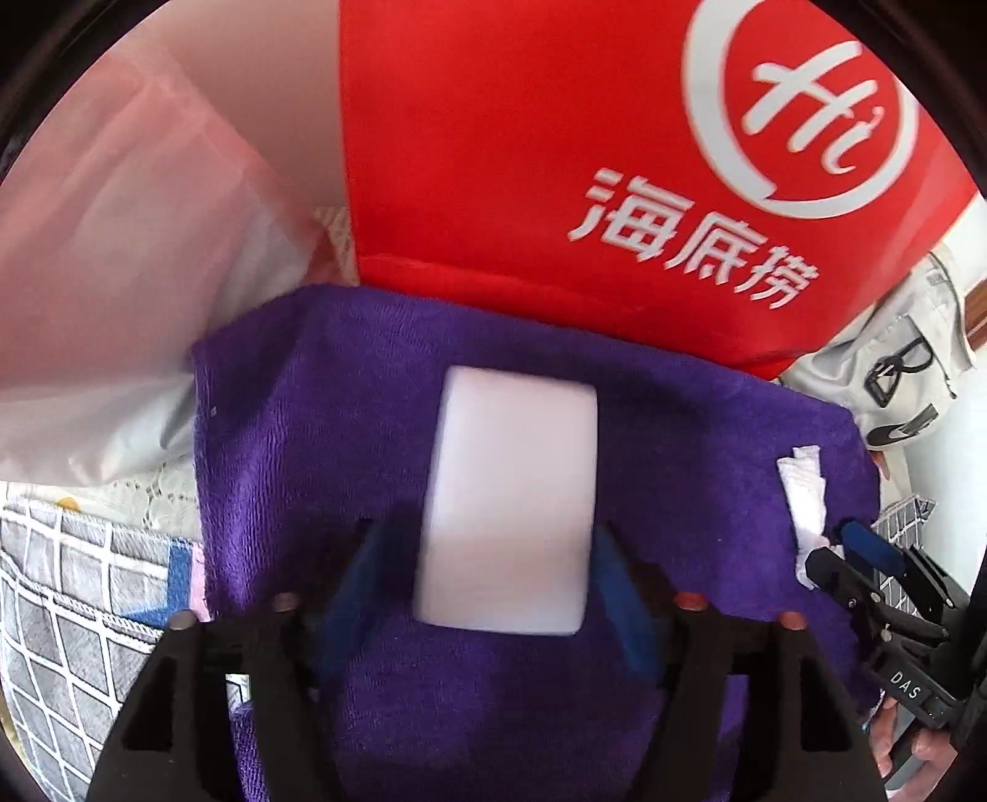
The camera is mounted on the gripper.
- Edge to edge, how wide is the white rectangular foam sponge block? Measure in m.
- I'd estimate 0.052 m.
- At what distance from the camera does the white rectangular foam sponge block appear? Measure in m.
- Its depth is about 0.110 m.
